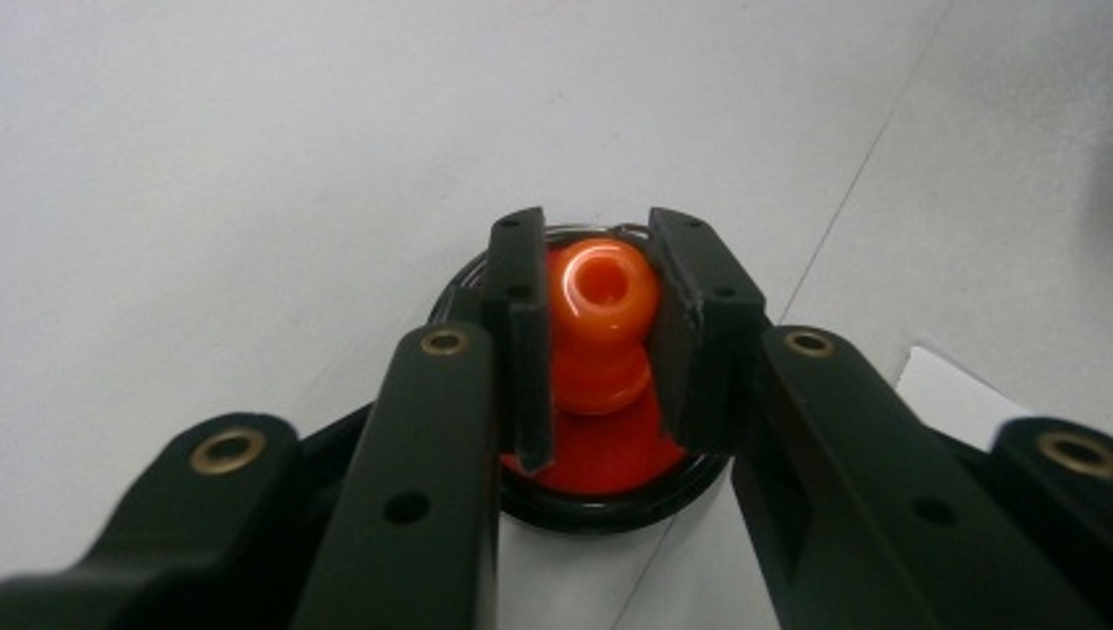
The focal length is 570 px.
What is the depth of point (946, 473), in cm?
5.3
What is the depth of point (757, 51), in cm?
18.6
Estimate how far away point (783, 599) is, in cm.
6.9
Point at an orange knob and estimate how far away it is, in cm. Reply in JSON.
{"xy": [605, 282], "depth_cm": 10.4}
